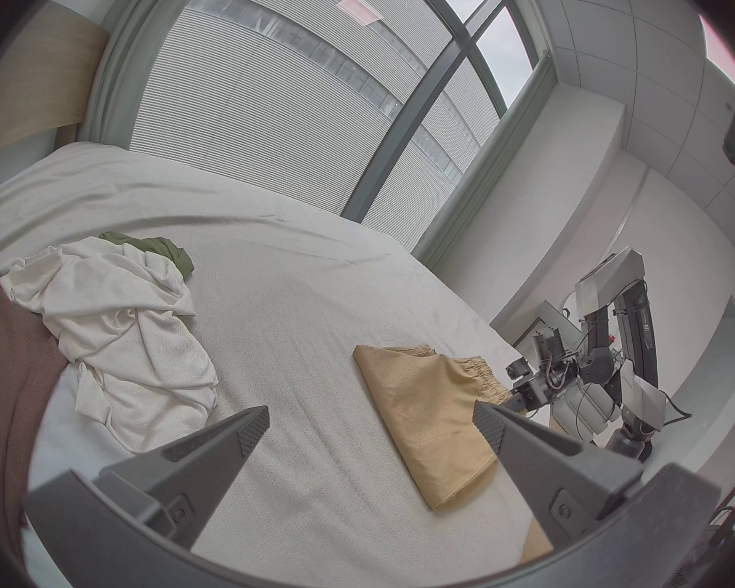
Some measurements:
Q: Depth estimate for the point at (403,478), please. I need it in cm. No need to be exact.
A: I'd say 21 centimetres.
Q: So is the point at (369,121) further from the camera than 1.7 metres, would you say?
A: No
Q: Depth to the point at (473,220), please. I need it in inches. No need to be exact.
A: I'd estimate 76 inches.
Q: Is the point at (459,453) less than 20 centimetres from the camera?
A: No
